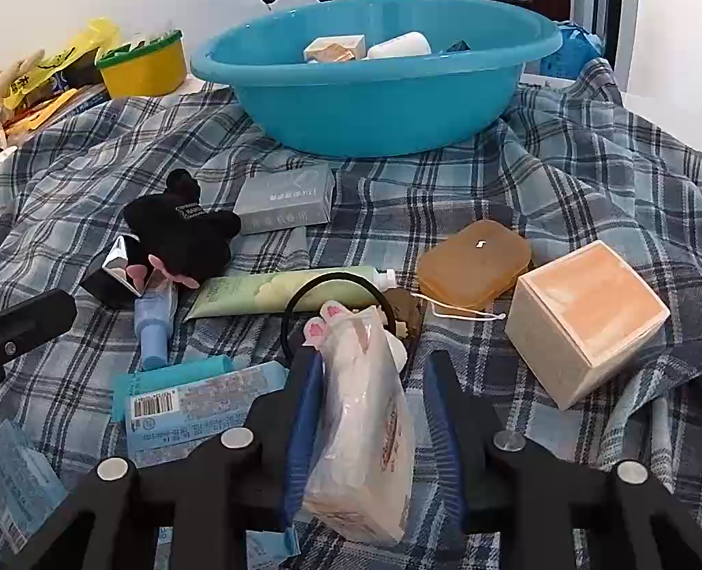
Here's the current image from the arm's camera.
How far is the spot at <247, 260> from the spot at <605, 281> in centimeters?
20.3
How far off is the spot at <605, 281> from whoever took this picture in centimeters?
15.3
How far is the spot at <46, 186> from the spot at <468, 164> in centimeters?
44.2
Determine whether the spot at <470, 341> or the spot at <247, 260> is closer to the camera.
spot at <470, 341>
